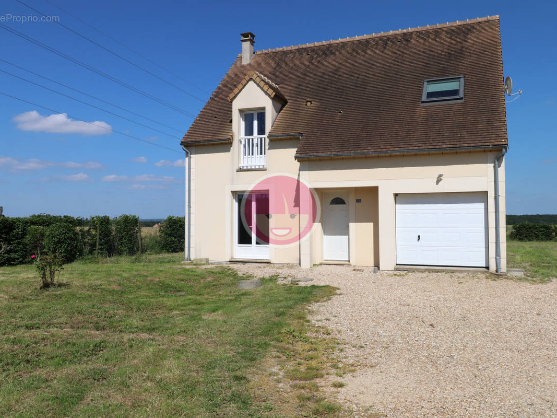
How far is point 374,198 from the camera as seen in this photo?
13661mm

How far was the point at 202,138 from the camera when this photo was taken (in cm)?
1544

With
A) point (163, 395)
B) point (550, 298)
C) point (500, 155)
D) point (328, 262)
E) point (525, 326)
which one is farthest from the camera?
point (328, 262)

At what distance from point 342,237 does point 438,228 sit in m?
3.22

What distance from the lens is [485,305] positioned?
8285 millimetres

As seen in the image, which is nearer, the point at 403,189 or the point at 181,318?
the point at 181,318

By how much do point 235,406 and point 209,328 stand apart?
273cm

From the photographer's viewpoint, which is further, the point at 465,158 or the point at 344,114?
the point at 344,114

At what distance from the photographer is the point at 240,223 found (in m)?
15.5

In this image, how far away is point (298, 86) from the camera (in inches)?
640

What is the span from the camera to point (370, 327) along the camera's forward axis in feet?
22.7

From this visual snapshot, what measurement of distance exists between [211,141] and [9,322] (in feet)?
31.9

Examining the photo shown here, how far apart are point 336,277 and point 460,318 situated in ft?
14.9

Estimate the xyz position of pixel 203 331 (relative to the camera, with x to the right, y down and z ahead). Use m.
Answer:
(-1.18, 1.92, 6.42)

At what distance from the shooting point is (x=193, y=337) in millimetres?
6097

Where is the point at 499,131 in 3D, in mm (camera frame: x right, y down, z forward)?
(6270, -2186, 11487)

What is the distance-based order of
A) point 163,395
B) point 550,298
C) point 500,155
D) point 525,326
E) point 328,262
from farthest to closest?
point 328,262
point 500,155
point 550,298
point 525,326
point 163,395

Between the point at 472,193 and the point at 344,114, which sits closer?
the point at 472,193

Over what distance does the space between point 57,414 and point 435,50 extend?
16.1m

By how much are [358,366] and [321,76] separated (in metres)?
13.4

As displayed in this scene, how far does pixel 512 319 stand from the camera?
735 centimetres

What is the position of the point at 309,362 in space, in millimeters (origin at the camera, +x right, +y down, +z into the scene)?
(400, 1991, 5278)

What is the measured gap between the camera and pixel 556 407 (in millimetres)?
3977
